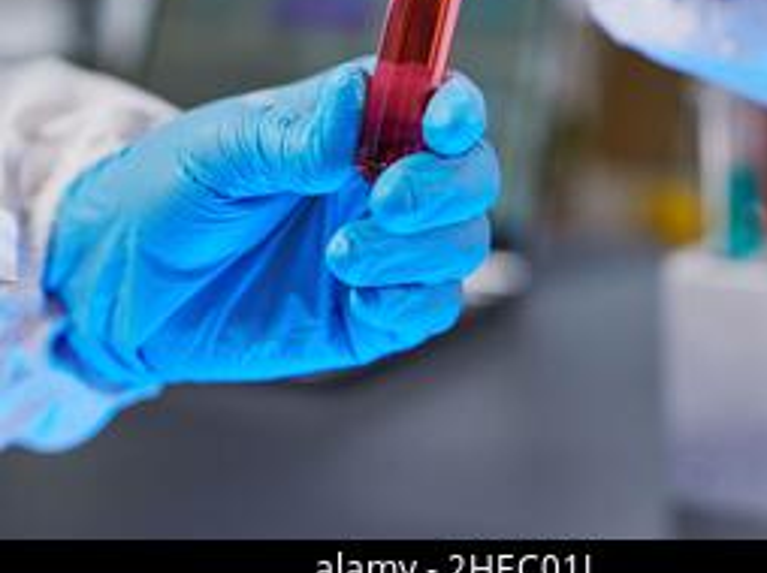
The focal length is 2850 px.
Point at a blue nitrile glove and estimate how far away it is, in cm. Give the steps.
Position in the image: (270, 239)
Edge pixels: (52, 294), (493, 179)
Apparent size = sqrt((493 - 52)^2 + (294 - 179)^2) = 456 px
True size: about 10.9 cm
Depth = focal length * true size / apparent size = 2850 * 10.9 / 456 = 68.1 cm
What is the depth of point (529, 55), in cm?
102.1
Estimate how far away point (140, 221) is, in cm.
68.9
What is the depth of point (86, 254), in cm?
73.5
